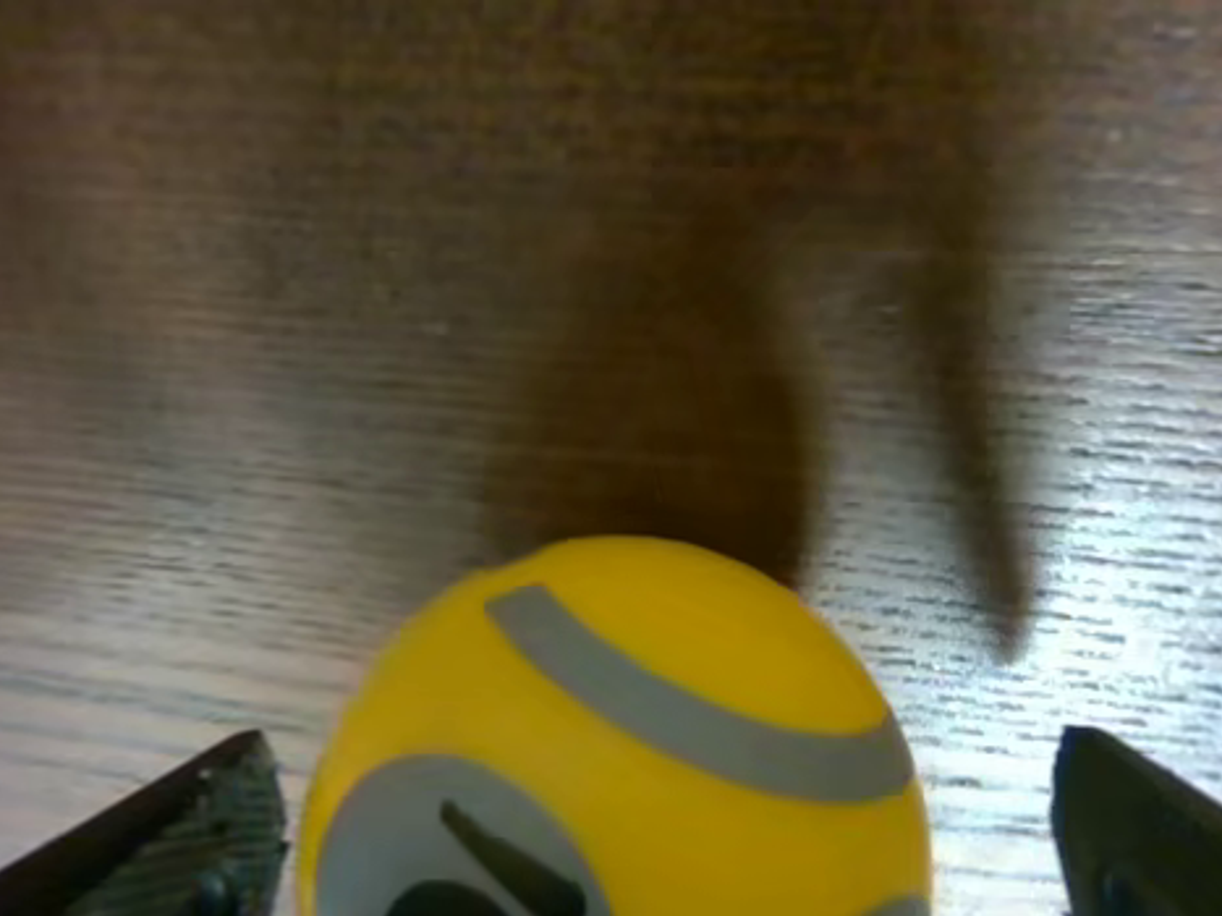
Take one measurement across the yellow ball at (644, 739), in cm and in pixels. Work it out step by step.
Physical size ~ 5.1 cm
Edge pixels: (336, 739), (901, 739)
Apparent size = 901 - 336 = 565 px
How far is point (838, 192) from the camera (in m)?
0.082
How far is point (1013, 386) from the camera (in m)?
0.090
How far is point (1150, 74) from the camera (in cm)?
7.4
